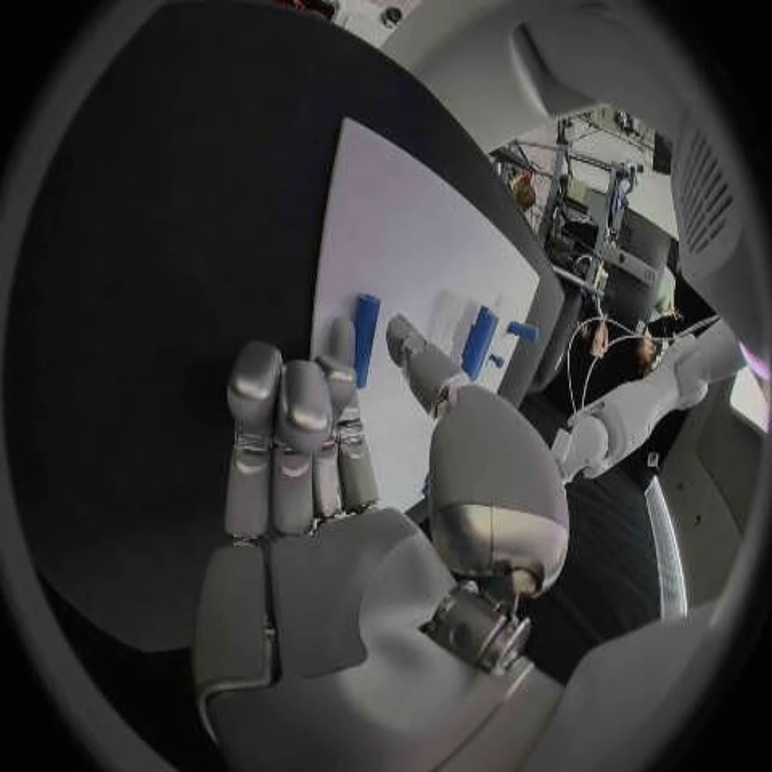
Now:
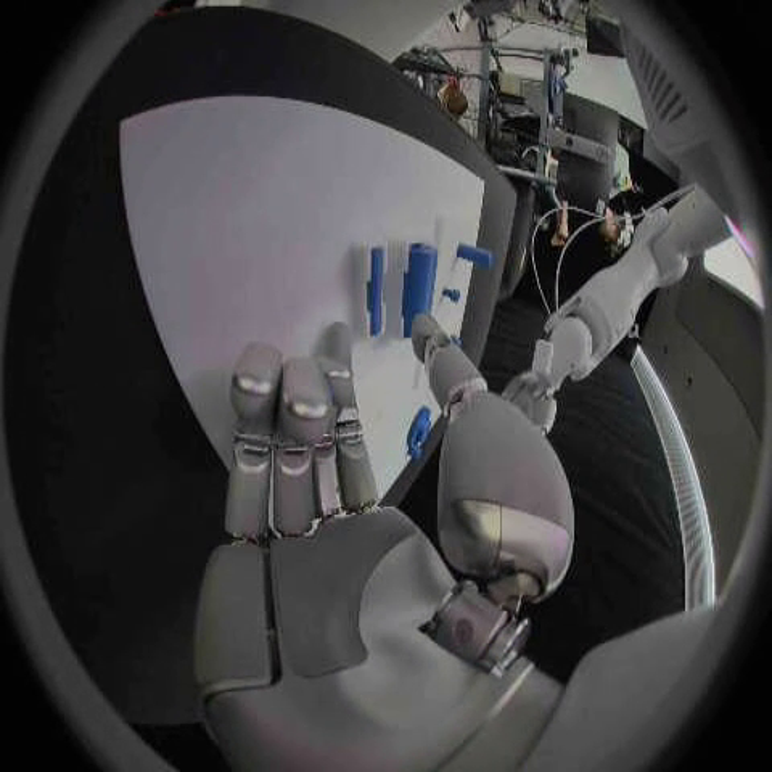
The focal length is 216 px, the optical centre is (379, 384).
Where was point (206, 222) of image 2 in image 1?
[371, 222]
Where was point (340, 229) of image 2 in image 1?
[439, 273]
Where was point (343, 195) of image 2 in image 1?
[447, 251]
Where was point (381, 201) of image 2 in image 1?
[467, 266]
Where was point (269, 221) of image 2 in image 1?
[404, 245]
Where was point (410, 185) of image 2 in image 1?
[487, 262]
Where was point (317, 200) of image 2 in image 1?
[432, 247]
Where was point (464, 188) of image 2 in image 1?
[522, 277]
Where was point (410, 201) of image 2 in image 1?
[485, 274]
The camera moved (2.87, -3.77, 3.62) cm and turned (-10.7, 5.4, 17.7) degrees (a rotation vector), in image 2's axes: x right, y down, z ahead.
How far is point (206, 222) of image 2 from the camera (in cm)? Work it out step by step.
Same point in image 1: (371, 222)
Lens distortion: too large to triangulate
Estimated depth ≈ 6.2 cm
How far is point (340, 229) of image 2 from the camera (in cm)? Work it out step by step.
Same point in image 1: (439, 273)
Lens distortion: too large to triangulate
Estimated depth ≈ 11.5 cm
